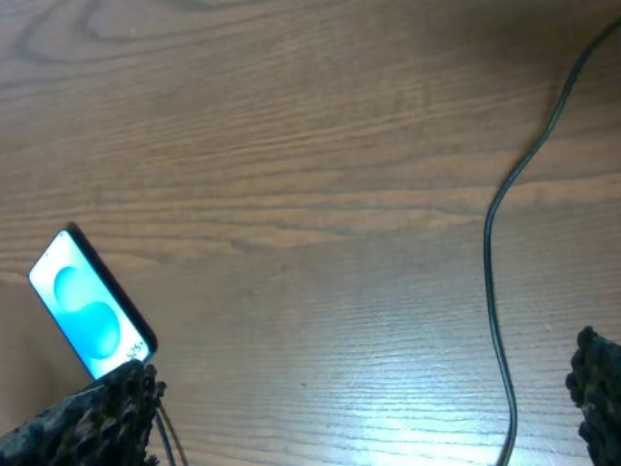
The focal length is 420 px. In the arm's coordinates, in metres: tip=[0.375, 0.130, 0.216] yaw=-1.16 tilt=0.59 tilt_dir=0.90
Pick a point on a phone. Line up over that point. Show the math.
Phone: pixel (93, 311)
Spot straight below the gripper: (438, 303)
Error right in the image ≈ -0.316 m
Error up in the image ≈ -0.016 m
Image right, in the arm's axes = (cos(yaw), sin(yaw)) = (cos(-1.16), sin(-1.16)) = (0.399, -0.917)
Image up, in the arm's axes = (-sin(yaw), cos(yaw)) = (0.917, 0.399)
Move = error right · image right + error up · image up = -0.316 · (0.399, -0.917) + (-0.016) · (0.917, 0.399) = (-0.141, 0.283) m
Goal = tip + move = (0.375, 0.130) + (-0.141, 0.283) = (0.234, 0.413) m
Length of the move = √((-0.141)² + 0.283²) = 0.316 m
Lined up before moving (within 0.02 m)? 0.316 ≥ 0.02, so no
